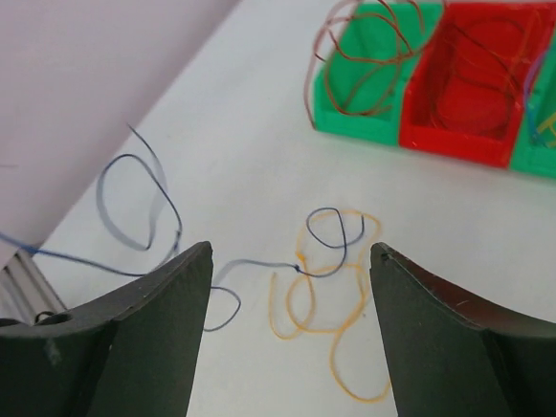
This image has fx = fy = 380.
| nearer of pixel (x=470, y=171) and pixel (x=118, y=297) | Pixel (x=118, y=297). |
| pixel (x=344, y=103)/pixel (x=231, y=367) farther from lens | Pixel (x=344, y=103). |
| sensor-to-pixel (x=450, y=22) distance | 43.5 centimeters. |
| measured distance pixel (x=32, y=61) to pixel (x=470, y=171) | 68.9 centimeters. |
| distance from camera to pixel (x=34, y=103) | 65.3 centimeters. |
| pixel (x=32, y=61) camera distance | 62.7 centimeters. |
